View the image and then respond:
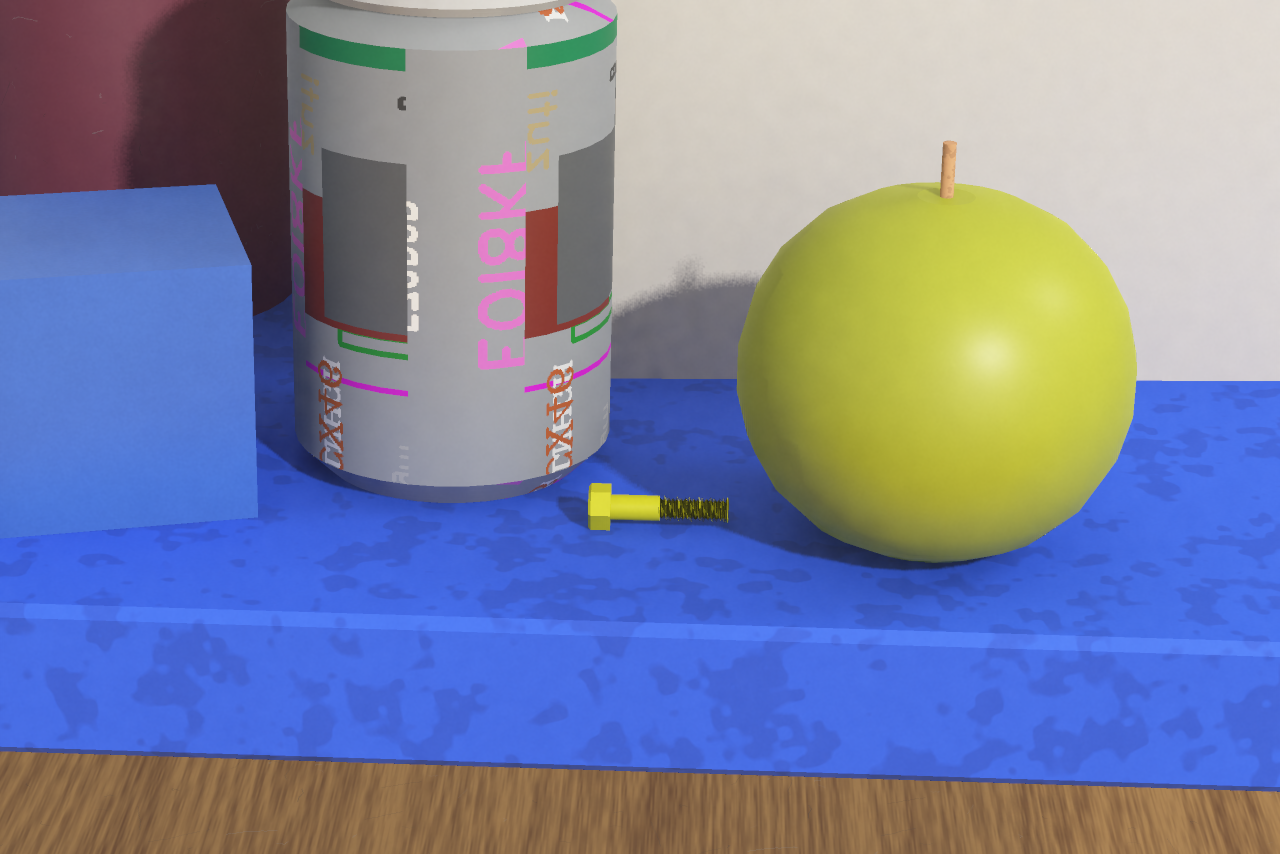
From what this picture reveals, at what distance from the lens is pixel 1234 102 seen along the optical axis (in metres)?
0.640

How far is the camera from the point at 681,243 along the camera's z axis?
0.646 metres

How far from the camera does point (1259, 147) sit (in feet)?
2.113

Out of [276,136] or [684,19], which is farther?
[276,136]

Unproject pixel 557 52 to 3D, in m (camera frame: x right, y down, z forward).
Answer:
(-0.015, -0.069, 0.561)

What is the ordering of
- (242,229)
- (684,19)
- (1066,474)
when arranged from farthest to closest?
(242,229) → (684,19) → (1066,474)

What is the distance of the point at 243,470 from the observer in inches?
22.80

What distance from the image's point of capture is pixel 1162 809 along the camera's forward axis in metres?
2.210

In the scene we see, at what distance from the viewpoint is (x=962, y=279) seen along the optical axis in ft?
1.756

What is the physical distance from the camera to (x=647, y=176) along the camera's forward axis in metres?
0.640

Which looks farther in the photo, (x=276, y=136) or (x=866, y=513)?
(x=276, y=136)

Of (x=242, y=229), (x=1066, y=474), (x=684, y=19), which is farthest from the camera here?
(x=242, y=229)

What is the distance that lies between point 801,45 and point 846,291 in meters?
0.107

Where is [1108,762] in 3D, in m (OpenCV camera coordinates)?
(0.084, 0.060, 0.550)

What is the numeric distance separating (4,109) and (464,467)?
0.152 m

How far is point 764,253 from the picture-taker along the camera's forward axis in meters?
0.648

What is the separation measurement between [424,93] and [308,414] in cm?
7.5

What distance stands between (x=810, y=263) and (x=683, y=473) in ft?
0.243

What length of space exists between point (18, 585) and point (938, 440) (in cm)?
16.8

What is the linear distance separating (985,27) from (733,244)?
7.0 centimetres

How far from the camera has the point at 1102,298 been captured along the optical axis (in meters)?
0.548

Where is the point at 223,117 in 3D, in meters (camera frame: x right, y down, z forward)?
(-0.091, -0.068, 0.666)
